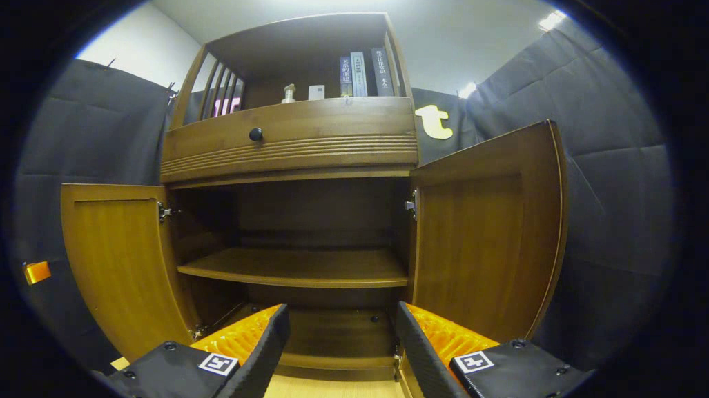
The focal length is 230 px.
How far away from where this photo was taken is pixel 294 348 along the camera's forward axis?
47.0 centimetres

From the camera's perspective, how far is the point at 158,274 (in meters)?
0.327

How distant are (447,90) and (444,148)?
517 mm

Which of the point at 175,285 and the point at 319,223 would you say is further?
the point at 319,223

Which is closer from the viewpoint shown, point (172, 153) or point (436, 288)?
point (436, 288)

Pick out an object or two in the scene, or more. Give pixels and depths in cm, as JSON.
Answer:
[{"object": "round knob", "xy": [255, 134], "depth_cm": 36.2}, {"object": "small bottle", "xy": [288, 92], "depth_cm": 61.5}, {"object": "wooden shoe cabinet", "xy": [288, 141], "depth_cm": 37.7}]

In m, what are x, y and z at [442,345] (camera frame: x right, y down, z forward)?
(0.046, 0.080, 0.080)

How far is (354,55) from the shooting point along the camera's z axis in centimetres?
53.2

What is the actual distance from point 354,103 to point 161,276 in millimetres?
602

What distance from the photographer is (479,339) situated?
78mm

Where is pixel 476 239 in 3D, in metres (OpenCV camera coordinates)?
(0.120, 0.042, 0.191)

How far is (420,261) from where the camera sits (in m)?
0.338

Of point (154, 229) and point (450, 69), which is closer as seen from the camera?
point (154, 229)

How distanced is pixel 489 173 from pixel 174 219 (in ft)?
2.031

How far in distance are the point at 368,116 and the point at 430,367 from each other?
401mm

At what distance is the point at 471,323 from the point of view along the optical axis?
168 millimetres

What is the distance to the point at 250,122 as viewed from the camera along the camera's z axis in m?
0.380

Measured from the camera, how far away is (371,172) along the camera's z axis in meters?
0.382
